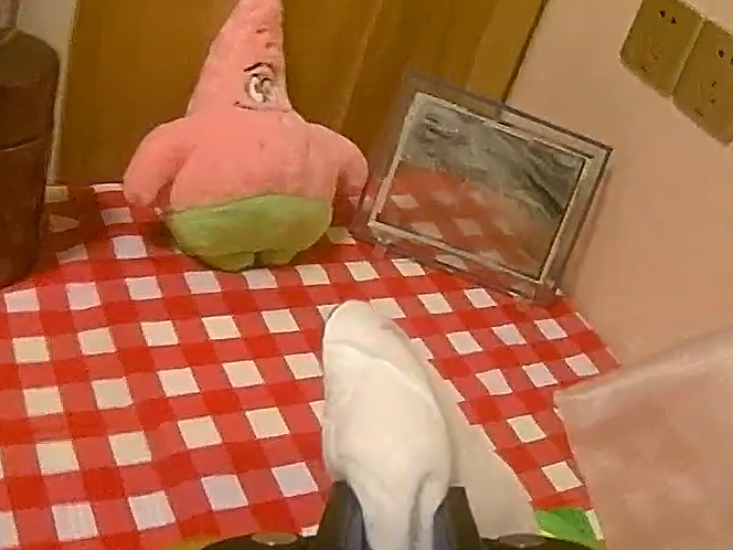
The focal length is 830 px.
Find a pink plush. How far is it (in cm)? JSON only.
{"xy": [237, 144], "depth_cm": 67.3}
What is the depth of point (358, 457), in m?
0.138
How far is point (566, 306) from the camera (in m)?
0.849
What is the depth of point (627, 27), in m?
0.774
